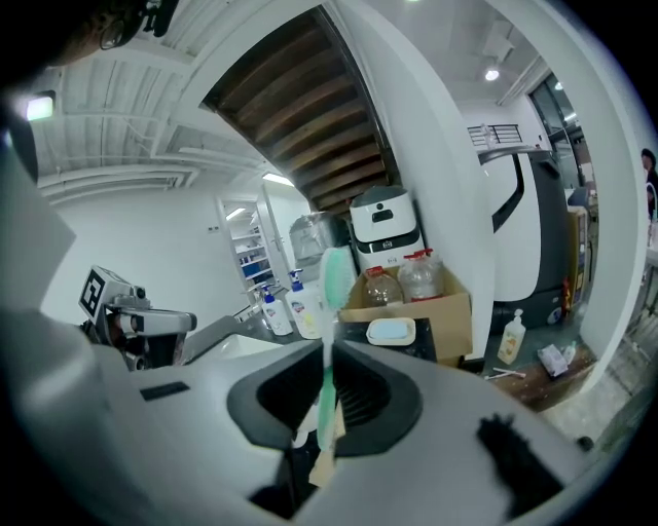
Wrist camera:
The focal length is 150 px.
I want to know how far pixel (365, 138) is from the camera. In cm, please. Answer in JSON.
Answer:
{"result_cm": 145.9}
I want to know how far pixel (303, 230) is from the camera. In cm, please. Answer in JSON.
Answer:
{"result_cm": 157.4}
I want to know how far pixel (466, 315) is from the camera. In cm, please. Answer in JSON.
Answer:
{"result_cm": 47.8}
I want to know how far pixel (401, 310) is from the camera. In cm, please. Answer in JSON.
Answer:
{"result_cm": 59.1}
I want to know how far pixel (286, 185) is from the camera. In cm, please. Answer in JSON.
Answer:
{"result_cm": 322.9}
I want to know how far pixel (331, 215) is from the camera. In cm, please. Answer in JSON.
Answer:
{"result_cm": 160.1}
